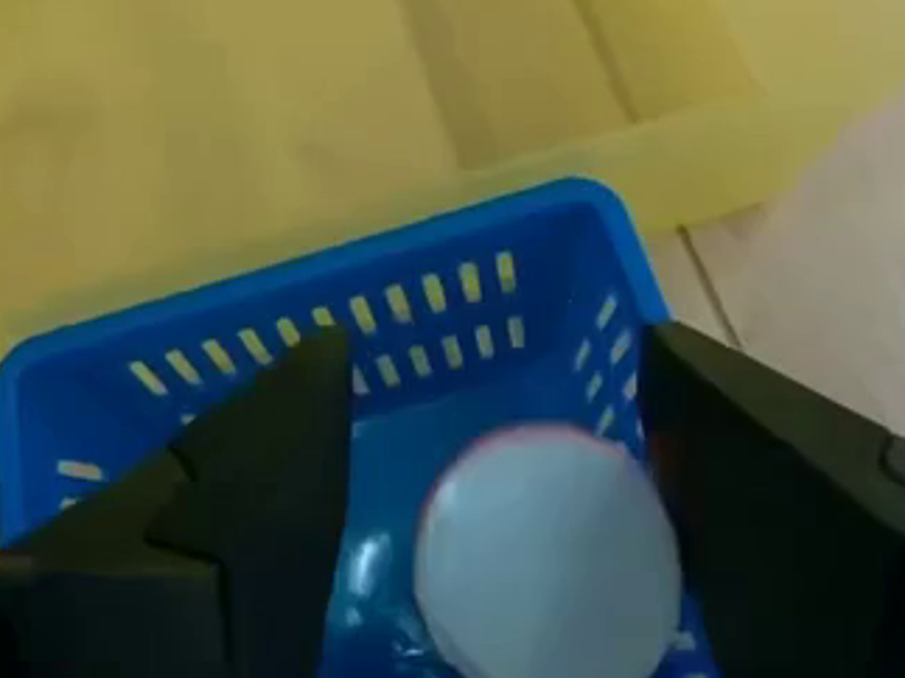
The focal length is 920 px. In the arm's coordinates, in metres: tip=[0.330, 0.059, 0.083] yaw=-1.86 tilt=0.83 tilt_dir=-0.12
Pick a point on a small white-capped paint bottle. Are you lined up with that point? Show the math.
Small white-capped paint bottle: pixel (550, 558)
Spot straight below the gripper: (556, 496)
Offset right in the picture ≈ 0.003 m
Offset up in the picture ≈ -0.021 m
Picture right, in the arm's axes = (cos(yaw), sin(yaw)) = (cos(-1.86), sin(-1.86)) = (-0.285, -0.958)
Picture up, in the arm's axes = (-sin(yaw), cos(yaw)) = (0.958, -0.285)
Move = offset right · picture right + offset up · picture up = 0.003 · (-0.285, -0.958) + (-0.021) · (0.958, -0.285) = (-0.021, 0.003) m
Target = tip + move = (0.330, 0.059) + (-0.021, 0.003) = (0.309, 0.062) m
Length of the move = √((-0.021)² + 0.003²) = 0.021 m
Lined up (within 0.02 m)? 0.021 ≥ 0.02, so no
